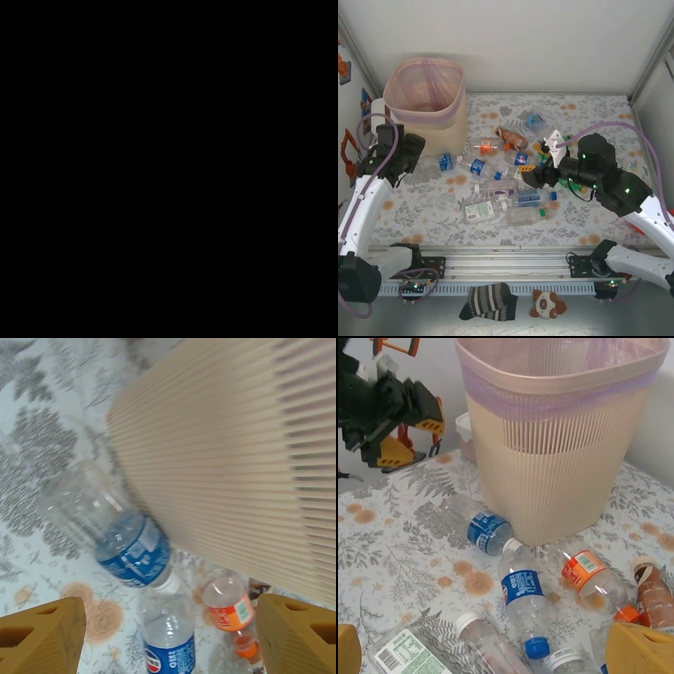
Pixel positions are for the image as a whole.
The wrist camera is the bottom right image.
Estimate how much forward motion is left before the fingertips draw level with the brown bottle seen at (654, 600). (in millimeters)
Close to 262 millimeters.
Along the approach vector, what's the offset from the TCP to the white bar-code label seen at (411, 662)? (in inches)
The white bar-code label seen at (411, 662) is 8.2 inches ahead.
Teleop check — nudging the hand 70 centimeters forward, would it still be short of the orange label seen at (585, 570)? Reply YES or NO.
NO.
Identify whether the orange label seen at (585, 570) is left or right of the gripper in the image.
That's right.
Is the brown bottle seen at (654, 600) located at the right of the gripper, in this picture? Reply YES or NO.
YES.
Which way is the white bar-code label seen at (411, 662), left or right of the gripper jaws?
Left, judging by the image.
